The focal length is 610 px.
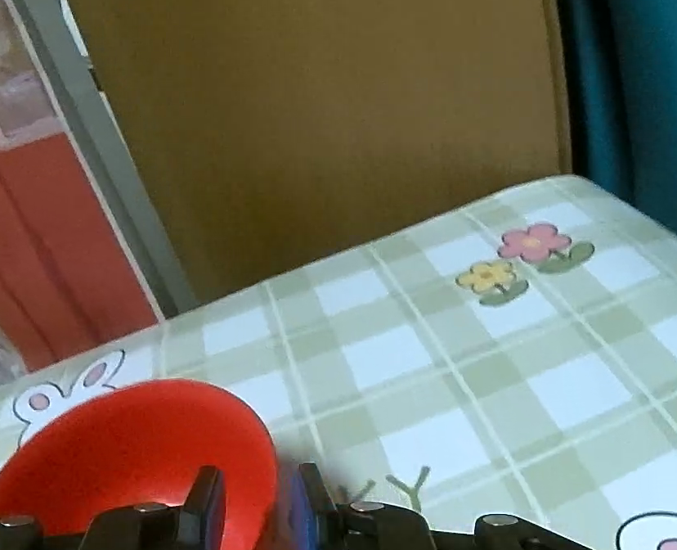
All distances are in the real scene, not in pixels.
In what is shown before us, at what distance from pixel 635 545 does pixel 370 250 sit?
9.26 inches

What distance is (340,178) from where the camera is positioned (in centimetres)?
40.8

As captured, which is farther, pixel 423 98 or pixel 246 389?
pixel 423 98

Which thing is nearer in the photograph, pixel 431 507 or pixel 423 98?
pixel 431 507

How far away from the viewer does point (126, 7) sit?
0.318m

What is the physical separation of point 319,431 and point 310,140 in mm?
204

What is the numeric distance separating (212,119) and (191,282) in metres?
0.113

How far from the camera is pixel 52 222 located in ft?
1.112

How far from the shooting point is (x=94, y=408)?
0.652 ft

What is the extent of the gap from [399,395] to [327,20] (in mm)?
226

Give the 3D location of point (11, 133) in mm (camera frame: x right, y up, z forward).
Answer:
(-182, 85, 307)

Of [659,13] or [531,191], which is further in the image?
[531,191]

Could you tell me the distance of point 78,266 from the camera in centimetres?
35.7

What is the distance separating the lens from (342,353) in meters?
0.296

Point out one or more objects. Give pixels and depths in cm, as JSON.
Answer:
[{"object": "table", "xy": [569, 353], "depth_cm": 26.0}]

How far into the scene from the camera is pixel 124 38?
0.326m

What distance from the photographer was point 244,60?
35.4cm

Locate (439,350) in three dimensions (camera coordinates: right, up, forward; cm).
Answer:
(4.7, -3.4, 28.1)
